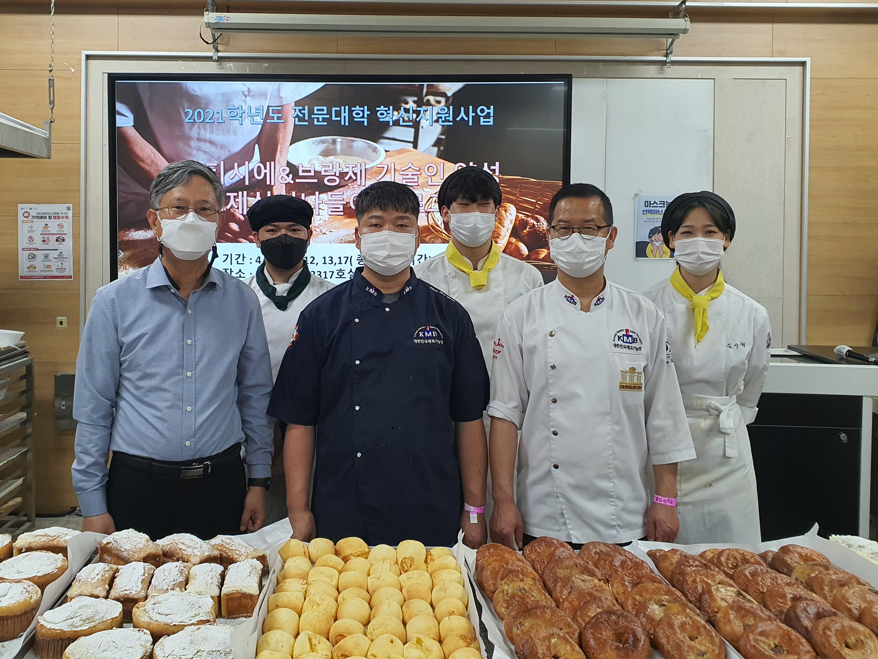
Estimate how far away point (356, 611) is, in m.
1.470
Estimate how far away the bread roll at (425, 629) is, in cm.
142.4
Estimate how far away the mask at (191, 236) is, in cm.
196.4
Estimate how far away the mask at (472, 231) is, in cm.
237.0
